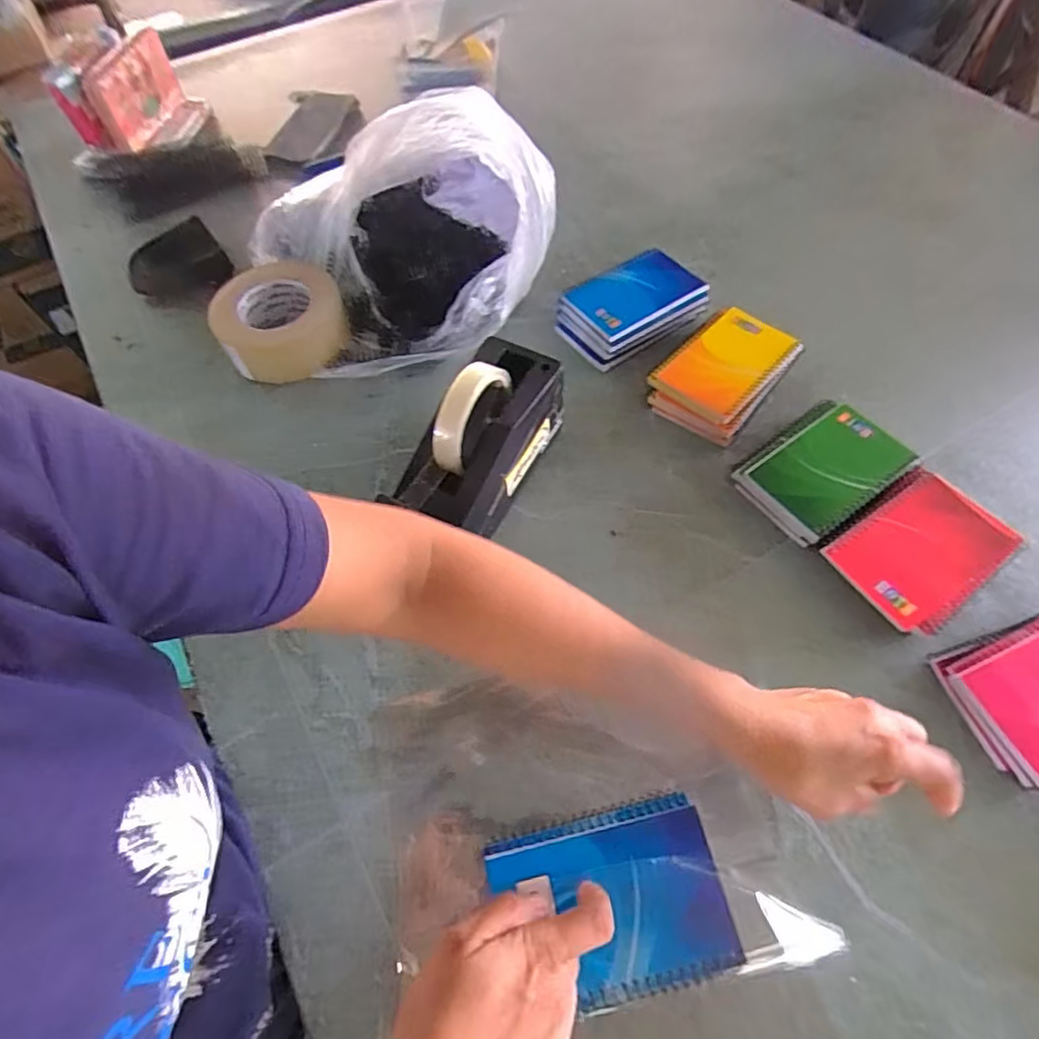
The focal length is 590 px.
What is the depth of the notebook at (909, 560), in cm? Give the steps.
Endpoints: (868, 602), (972, 499)
True size ≈ 11.8 cm
Size in pixels = √((972 − 868)² + (602 − 499)²) = 146 px
Depth = focal length × true size / size in pixels = 590 × 11.8 / 146 = 47.7 cm
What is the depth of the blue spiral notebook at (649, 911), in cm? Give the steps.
Endpoints: (490, 892), (703, 828)
True size ≈ 12.8 cm
Size in pixels = √((703 − 490)² + (892 − 828)²) = 222 px
Depth = focal length × true size / size in pixels = 590 × 12.8 / 222 = 34.0 cm
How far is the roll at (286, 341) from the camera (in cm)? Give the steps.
Endpoints: (208, 324), (347, 324)
True size ≈ 15.1 cm
Size in pixels = 347 − 208 = 139 px
Depth = focal length × true size / size in pixels = 590 × 15.1 / 139 = 64.1 cm
